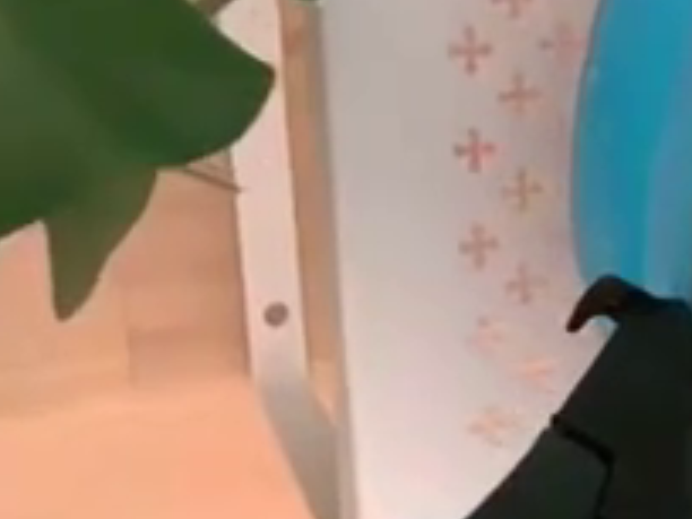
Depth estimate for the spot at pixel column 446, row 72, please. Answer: approx. 6.8 inches
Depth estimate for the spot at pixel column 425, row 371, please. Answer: approx. 7.3 inches
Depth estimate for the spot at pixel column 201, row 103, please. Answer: approx. 4.3 inches
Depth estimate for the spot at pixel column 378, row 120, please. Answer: approx. 6.8 inches
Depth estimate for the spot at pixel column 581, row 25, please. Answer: approx. 6.9 inches
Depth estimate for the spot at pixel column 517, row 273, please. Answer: approx. 7.3 inches
